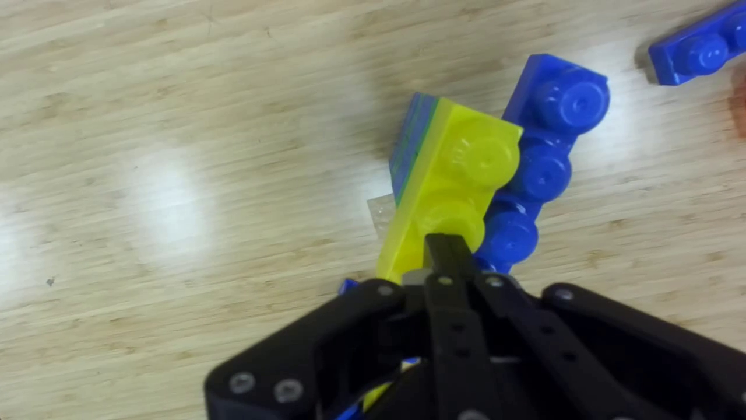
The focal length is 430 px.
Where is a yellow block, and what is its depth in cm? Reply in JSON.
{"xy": [467, 158], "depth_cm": 16.4}
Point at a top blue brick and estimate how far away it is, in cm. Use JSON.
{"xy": [692, 53], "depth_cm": 28.8}
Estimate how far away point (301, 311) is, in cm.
39.7
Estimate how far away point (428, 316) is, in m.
0.10
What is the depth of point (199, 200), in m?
0.37
